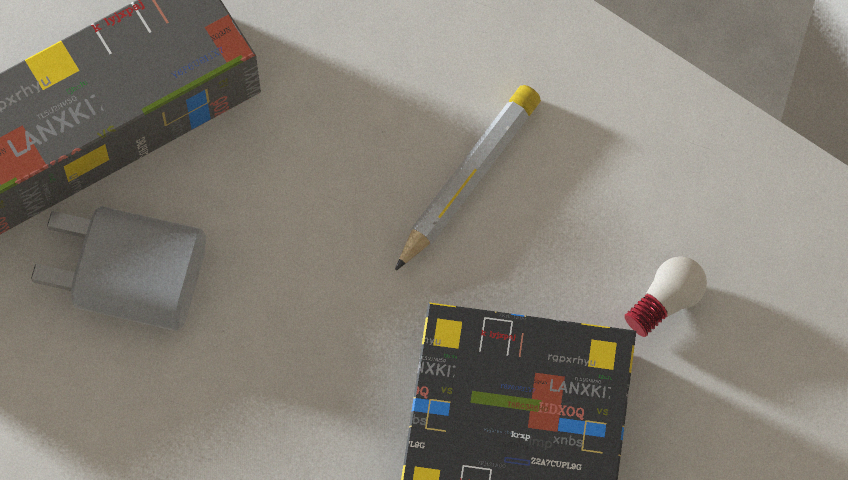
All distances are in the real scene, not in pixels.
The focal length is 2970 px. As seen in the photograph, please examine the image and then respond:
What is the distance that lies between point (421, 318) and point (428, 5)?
131 mm

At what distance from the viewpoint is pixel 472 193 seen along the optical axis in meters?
1.145

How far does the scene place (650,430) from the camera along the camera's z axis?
1.111 m

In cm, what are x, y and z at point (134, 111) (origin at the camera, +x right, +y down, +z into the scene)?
(-10.9, -4.8, 111.7)

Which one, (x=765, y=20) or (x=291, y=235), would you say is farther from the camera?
(x=765, y=20)

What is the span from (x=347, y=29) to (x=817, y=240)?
7.95 inches

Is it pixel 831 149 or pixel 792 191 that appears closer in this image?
pixel 792 191

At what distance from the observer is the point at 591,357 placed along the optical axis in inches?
43.03

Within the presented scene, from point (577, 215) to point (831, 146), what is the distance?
24.6cm

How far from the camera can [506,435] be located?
3.551ft

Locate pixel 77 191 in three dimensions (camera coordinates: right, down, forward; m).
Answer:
(-0.134, -0.019, 1.144)

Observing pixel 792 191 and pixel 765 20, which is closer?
pixel 792 191

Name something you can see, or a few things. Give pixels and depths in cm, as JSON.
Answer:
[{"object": "pencil", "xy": [470, 172], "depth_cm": 113.8}]

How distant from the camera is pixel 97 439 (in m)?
1.110

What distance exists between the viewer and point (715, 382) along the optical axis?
3.667 feet

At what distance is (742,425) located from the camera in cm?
111.2

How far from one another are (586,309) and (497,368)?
0.179ft

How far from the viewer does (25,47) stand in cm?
116.7
